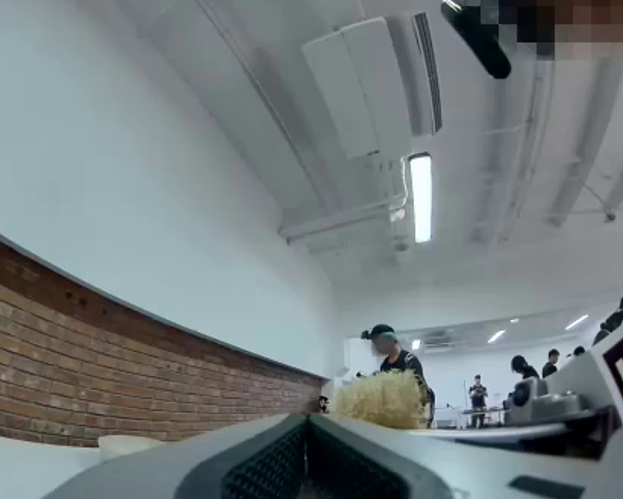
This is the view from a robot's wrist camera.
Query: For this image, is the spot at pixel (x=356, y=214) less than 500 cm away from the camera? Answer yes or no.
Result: Yes.
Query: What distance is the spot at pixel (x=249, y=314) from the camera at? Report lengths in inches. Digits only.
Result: 69.9
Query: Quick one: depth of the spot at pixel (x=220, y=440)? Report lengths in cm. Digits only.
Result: 6.2
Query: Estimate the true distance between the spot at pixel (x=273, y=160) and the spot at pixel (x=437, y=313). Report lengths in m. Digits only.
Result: 3.234
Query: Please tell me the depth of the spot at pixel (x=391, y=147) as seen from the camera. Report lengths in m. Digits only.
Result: 1.771
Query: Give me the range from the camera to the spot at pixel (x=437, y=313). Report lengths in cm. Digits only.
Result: 334.9
